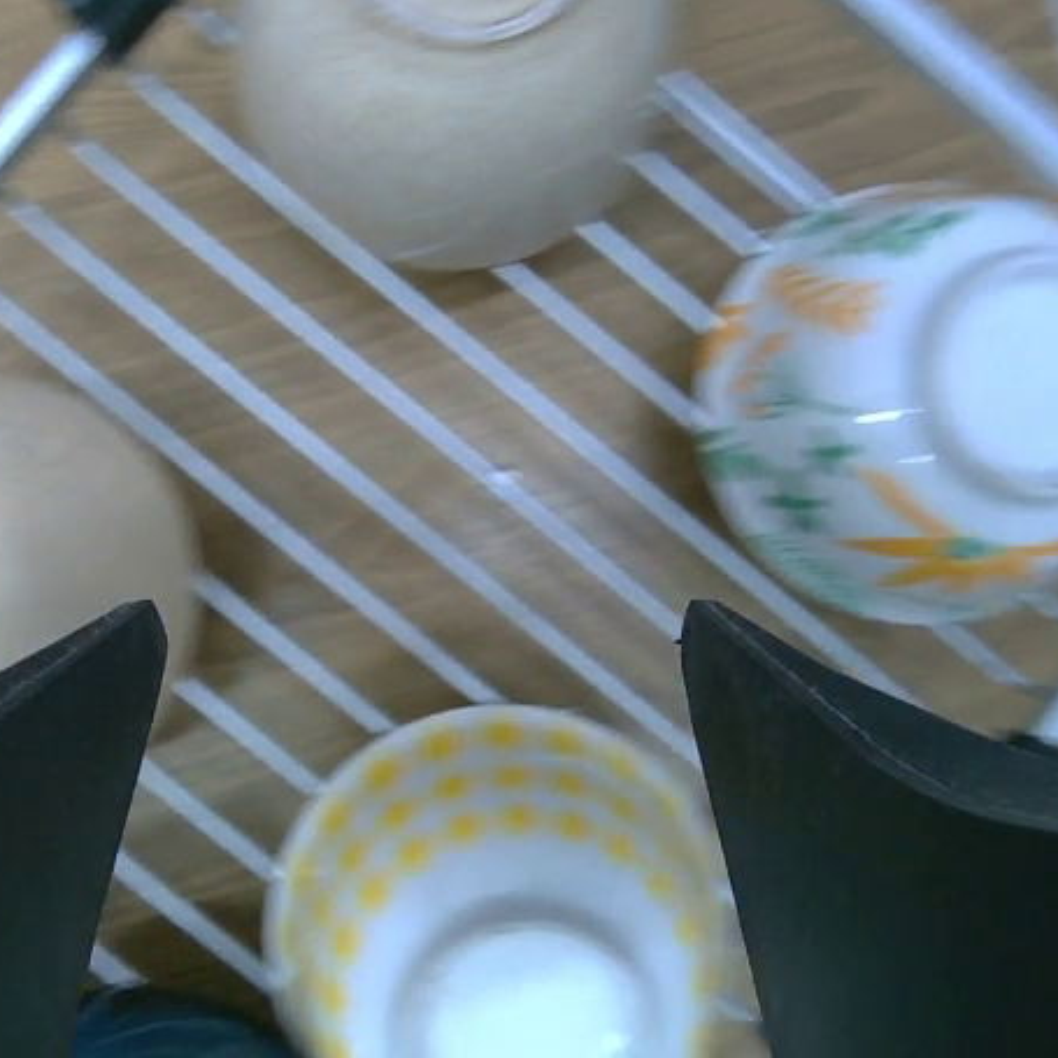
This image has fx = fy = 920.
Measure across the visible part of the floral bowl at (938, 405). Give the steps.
Real span: about 10.7 cm
Opposite edges: (932, 626), (952, 197)
Apparent span = sqrt((952 - 932)^2 + (626 - 197)^2) = 429 px
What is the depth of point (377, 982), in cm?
19.4
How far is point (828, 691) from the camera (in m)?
0.100
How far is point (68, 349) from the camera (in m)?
0.285
